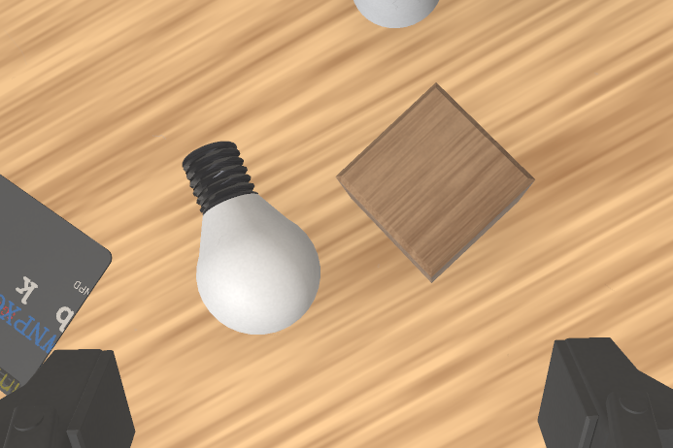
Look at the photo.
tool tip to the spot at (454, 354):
65 mm
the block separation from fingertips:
57 mm
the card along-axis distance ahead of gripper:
75 mm
